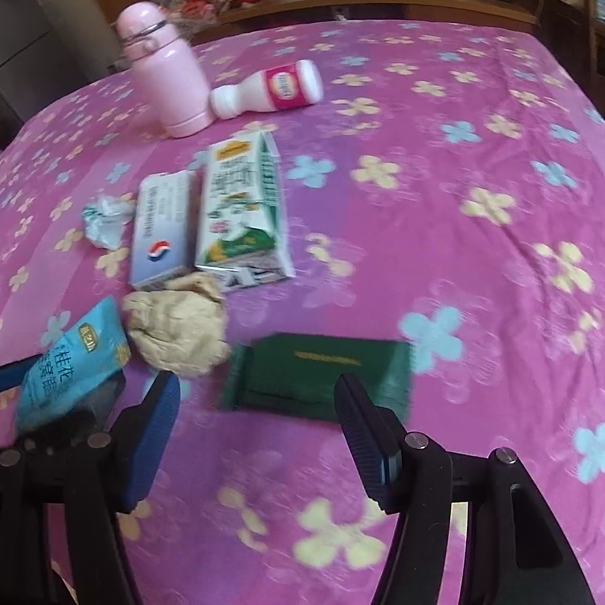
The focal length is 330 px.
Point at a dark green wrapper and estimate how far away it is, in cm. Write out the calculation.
Position in the image: (317, 373)
Edge pixels: (314, 419), (320, 335)
Span in pixels = sqrt((320 - 314)^2 + (419 - 335)^2) = 84 px
Actual span: about 4.1 cm
Distance = focal length * actual span / span in pixels = 330 * 4.1 / 84 = 16.1 cm
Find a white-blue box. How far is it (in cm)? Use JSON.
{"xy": [161, 227], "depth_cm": 22.8}
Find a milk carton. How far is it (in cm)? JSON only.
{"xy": [243, 204], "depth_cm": 18.5}
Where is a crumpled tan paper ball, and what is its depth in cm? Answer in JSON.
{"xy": [177, 336], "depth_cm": 15.7}
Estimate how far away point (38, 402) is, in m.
0.159
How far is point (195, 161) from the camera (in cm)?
29.6
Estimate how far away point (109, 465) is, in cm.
6.7
